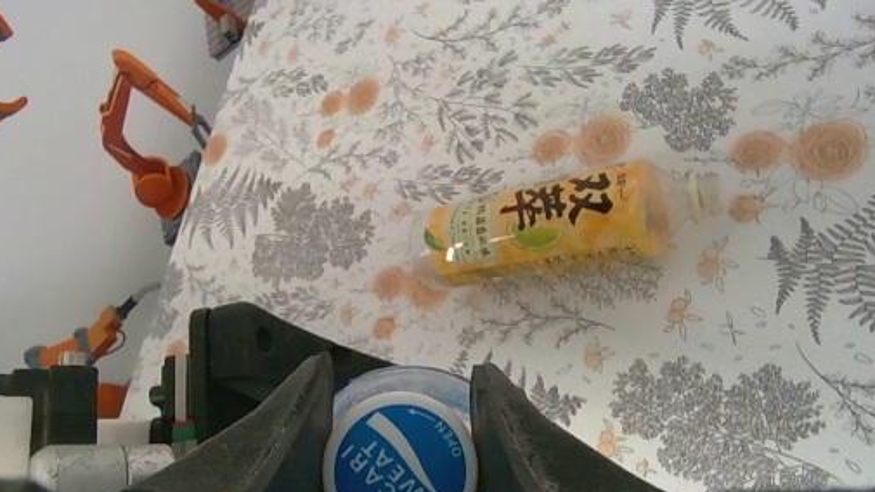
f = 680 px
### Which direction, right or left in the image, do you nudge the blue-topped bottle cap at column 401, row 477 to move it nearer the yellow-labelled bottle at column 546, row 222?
Right.

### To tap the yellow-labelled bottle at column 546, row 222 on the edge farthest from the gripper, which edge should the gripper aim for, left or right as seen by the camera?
Right.

